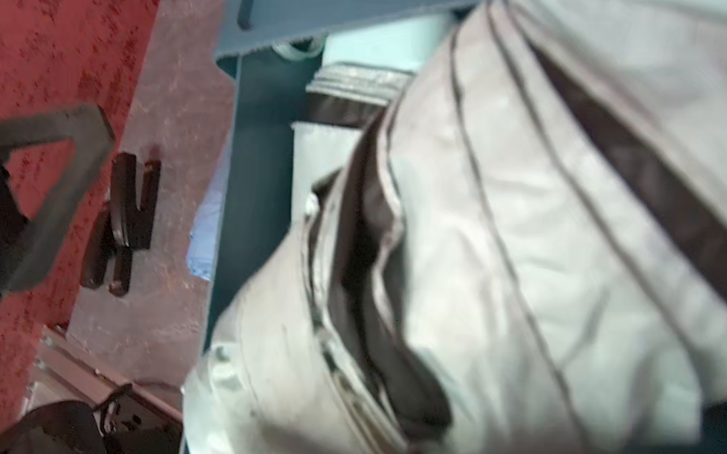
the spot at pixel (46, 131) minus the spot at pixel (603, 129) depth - 0.098 metres
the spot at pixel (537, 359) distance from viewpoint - 0.068 metres
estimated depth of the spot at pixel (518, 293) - 0.067 metres
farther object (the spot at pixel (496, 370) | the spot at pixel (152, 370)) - The spot at pixel (152, 370)
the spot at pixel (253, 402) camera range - 0.093 metres
